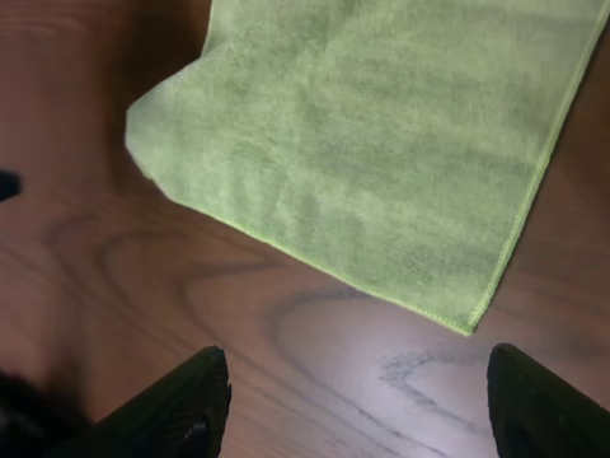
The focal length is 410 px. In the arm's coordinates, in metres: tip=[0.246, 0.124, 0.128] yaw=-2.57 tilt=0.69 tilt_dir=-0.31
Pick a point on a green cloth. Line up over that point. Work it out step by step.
Green cloth: pixel (351, 132)
Going straight down, the gripper lands at: (477, 314)
Offset right in the picture ≈ -0.073 m
Offset up in the picture ≈ 0.108 m
Picture right, in the arm's axes = (cos(yaw), sin(yaw)) = (cos(-2.57), sin(-2.57)) = (-0.841, -0.541)
Picture up, in the arm's axes = (-sin(yaw), cos(yaw)) = (0.541, -0.841)
Move = offset right × picture right + offset up × picture up = -0.073 × (-0.841, -0.541) + 0.108 × (0.541, -0.841) = (0.120, -0.051) m
Target = tip + move = (0.246, 0.124) + (0.120, -0.051) = (0.366, 0.073) m
Distance to move = √(0.120² + (-0.051)²) = 0.130 m
Lined up before the move (within 0.02 m)? 0.130 ≥ 0.02, so no
